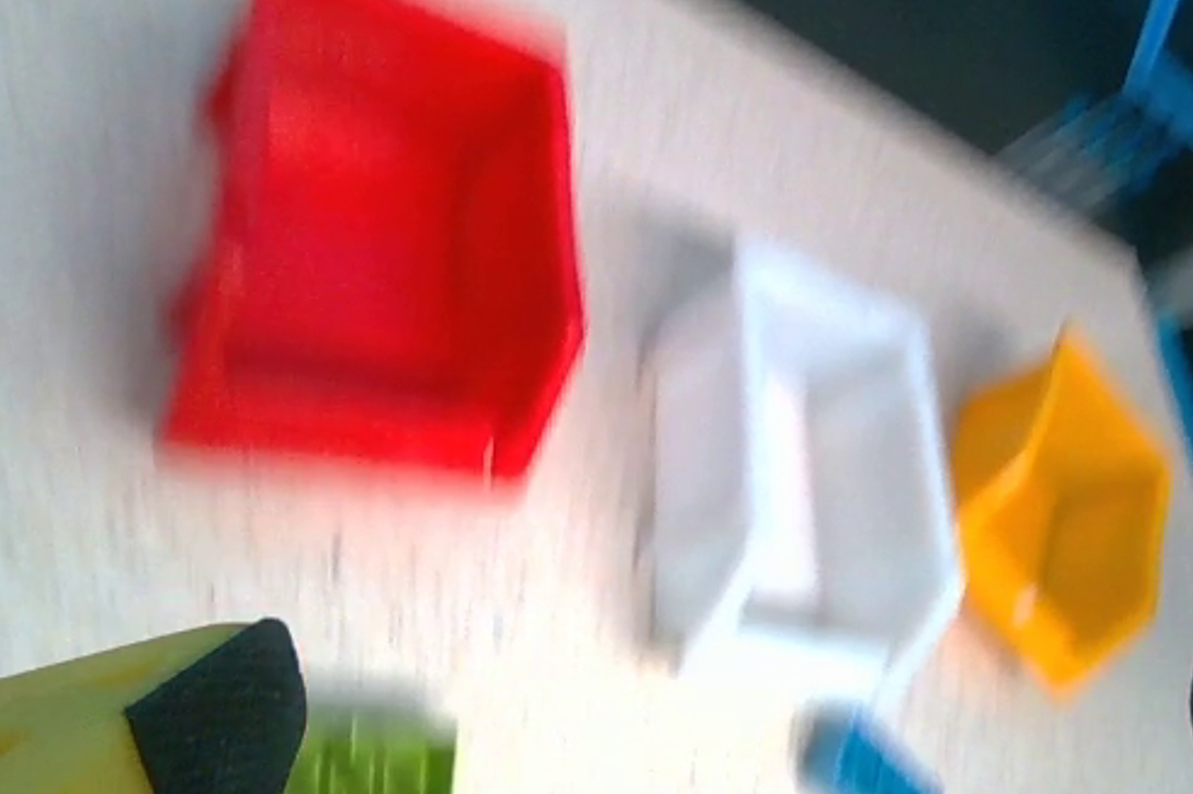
- The white bin near (810, 571) width?
a) 0.133 metres
b) 0.274 metres
- a)
- Find the real distance, not the image one, between the white bin near (810, 571) and the red bin near (382, 307).
a) 0.120 metres
b) 0.235 metres
- b)
- is the red bin near (382, 307) over 0.3 metres wide
a) Yes
b) No
- b)
- Say the depth of the blue brick near (868, 780).
a) 0.197 metres
b) 0.283 metres
c) 0.587 metres
d) 0.408 metres
- d)
- Whats the length of the white bin near (810, 571)
a) 0.808 metres
b) 0.391 metres
c) 0.189 metres
d) 0.092 metres
- c)
